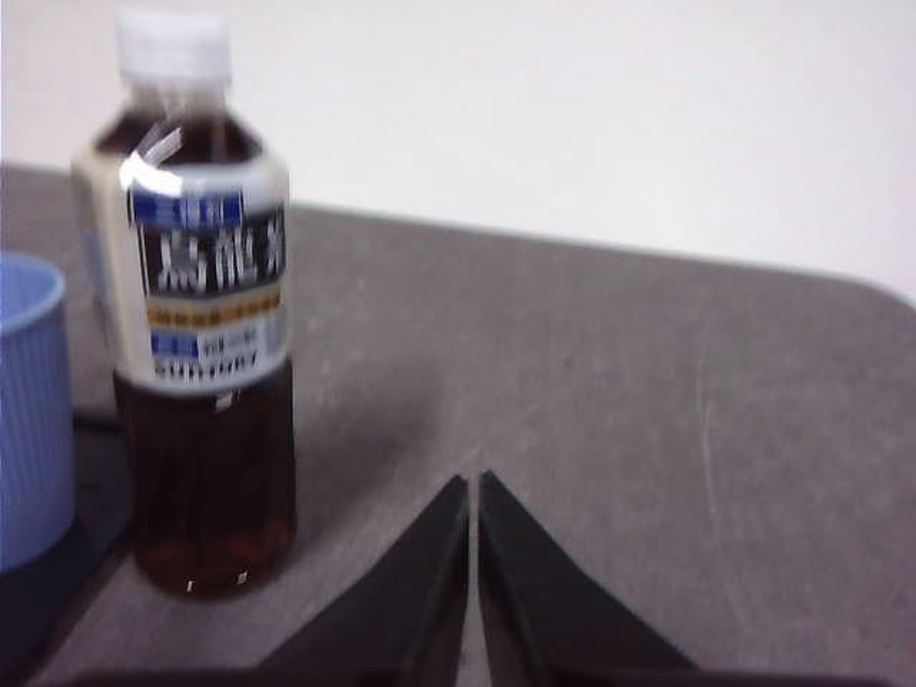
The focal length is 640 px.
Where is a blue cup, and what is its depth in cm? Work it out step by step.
Location: (36, 425)
Opposite edges: (37, 258), (37, 554)
Size in pixels = 554 − 258 = 296 px
True size ≈ 11.6 cm
Depth = focal length × true size ÷ size in pixels = 640 × 11.6 ÷ 296 = 25.1 cm
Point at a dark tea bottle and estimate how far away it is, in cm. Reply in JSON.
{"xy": [179, 192], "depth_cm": 18.1}
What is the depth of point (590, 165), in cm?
66.5
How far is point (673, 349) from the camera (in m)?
0.504
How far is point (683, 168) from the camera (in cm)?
65.4
